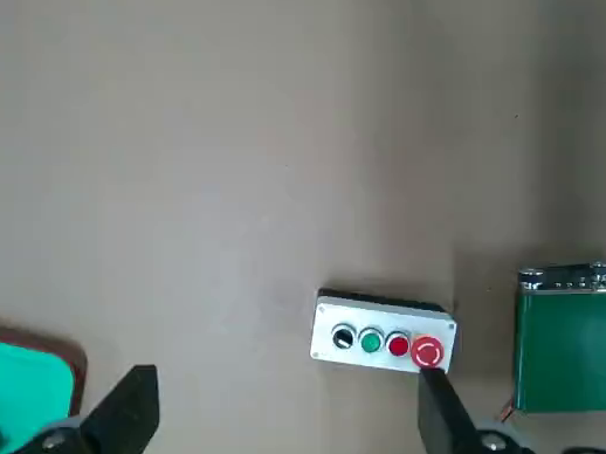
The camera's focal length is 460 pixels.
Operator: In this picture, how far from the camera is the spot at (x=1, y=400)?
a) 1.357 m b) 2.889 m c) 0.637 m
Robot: c
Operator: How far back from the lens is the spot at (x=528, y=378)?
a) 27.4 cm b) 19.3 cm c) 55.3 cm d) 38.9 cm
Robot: c
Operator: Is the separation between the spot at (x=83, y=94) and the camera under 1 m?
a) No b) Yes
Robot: b
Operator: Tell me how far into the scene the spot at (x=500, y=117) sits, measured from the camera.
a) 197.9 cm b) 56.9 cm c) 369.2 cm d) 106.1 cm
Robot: b
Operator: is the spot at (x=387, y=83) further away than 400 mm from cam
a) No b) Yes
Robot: b
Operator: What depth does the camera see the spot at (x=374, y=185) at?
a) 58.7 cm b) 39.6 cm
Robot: a
